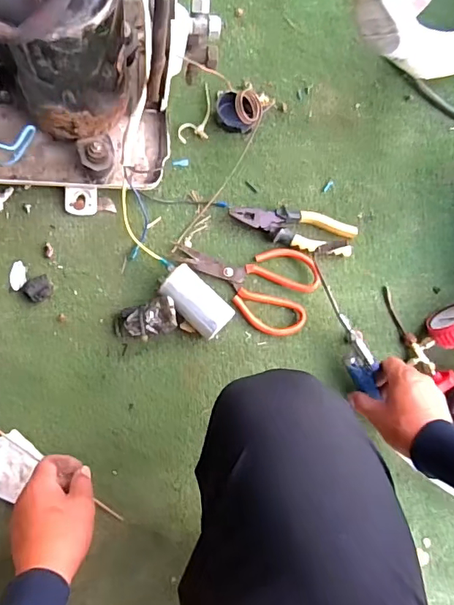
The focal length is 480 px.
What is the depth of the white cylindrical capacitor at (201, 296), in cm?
60.2
